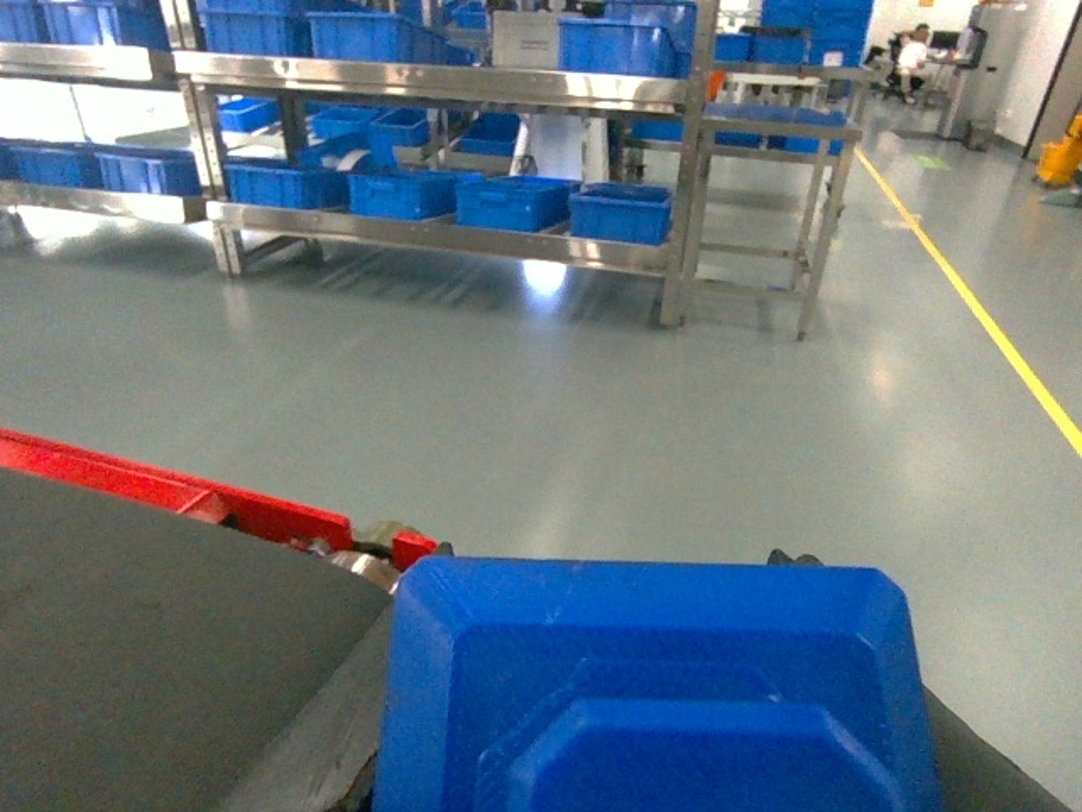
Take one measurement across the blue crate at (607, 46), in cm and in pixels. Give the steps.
True size: about 39.0 cm
Opposite edges: (560, 43), (675, 51)
Apparent size = sqrt((675 - 560)^2 + (51 - 43)^2) = 115 px
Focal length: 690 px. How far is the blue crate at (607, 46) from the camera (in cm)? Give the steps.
Depth = focal length * true size / apparent size = 690 * 39.0 / 115 = 234.0 cm
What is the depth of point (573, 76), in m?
2.287
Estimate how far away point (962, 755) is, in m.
0.064
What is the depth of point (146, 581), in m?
0.379
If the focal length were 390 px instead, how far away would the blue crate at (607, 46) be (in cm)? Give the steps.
Depth = focal length * true size / apparent size = 390 * 39.0 / 115 = 132.3 cm
